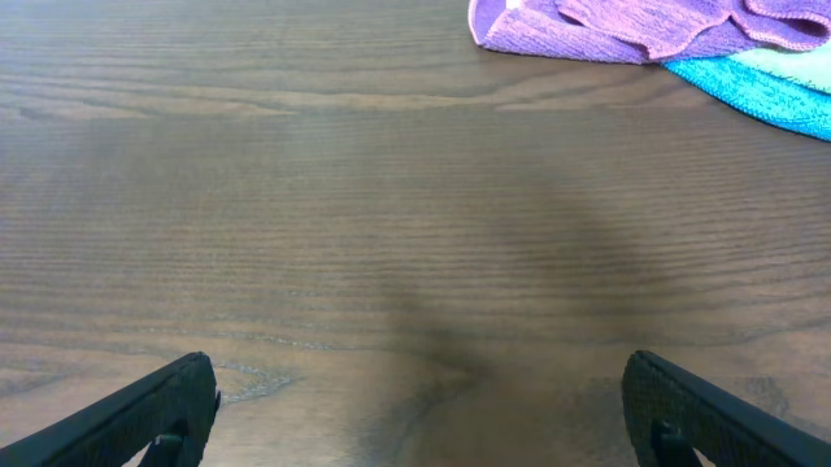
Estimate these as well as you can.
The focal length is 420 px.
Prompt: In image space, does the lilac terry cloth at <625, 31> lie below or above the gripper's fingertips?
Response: Above.

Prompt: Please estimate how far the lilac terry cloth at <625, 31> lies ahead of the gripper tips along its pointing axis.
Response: 25.4 cm.

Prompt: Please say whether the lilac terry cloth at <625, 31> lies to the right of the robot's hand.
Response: Yes.

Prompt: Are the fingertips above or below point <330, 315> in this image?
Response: Below.

